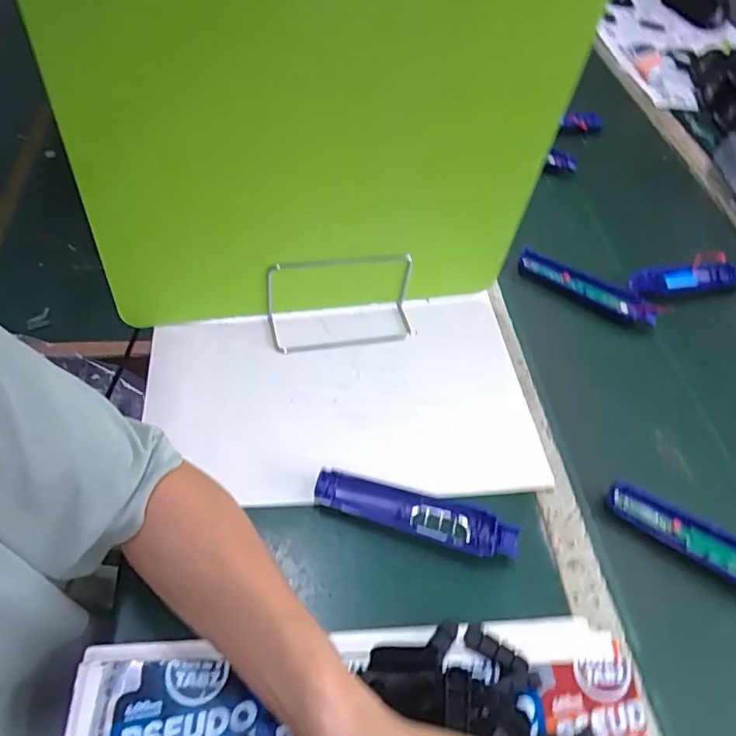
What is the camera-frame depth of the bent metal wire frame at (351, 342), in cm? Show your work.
Edges: (266, 310), (405, 298)
Physical size parallel to the image plane ≈ 14.3 cm
Apparent size = √((405 - 266)² + (310 - 298)²) = 140 px
Focal length ≈ 570 px
Depth = focal length · physical size / apparent size = 570 · 14.3 / 140 = 58.2 cm
